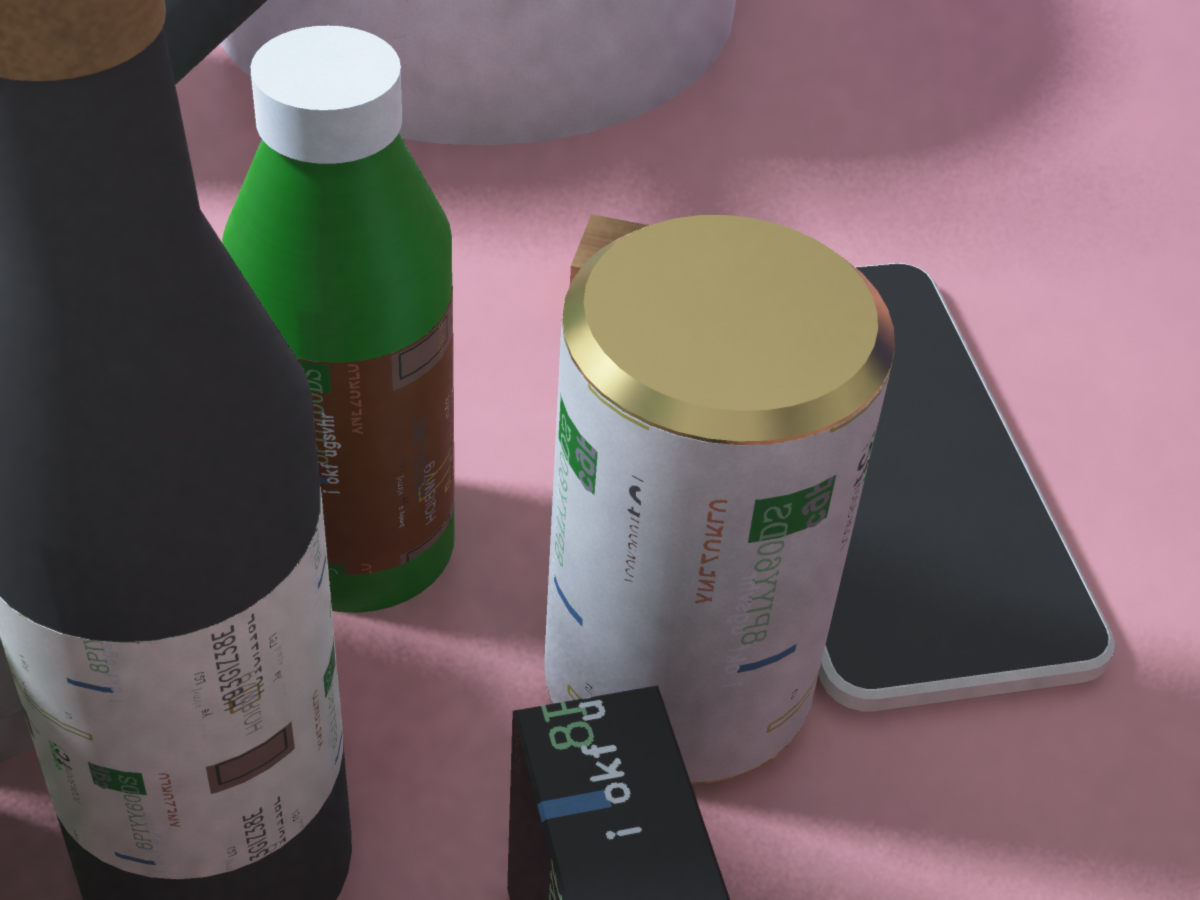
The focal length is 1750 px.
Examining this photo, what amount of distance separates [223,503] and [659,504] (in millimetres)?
96

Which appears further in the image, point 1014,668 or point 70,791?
point 1014,668

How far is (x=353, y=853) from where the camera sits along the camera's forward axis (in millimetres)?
392

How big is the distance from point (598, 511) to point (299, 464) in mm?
81

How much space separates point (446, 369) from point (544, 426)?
0.089m

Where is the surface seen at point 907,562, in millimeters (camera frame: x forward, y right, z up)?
(450, 79, -29)

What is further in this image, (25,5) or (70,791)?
(70,791)

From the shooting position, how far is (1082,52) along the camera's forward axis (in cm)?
63.8

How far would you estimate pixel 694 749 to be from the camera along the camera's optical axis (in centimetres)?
39.5

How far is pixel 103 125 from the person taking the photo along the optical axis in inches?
9.24

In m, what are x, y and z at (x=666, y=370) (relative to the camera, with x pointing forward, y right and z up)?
(0.329, 0.013, 0.015)

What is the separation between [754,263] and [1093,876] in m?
0.164

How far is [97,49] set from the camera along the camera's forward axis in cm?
22.7

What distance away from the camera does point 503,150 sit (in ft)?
1.895

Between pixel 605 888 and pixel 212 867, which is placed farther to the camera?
pixel 212 867

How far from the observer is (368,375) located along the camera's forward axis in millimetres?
382

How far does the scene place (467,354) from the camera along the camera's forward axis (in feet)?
1.667
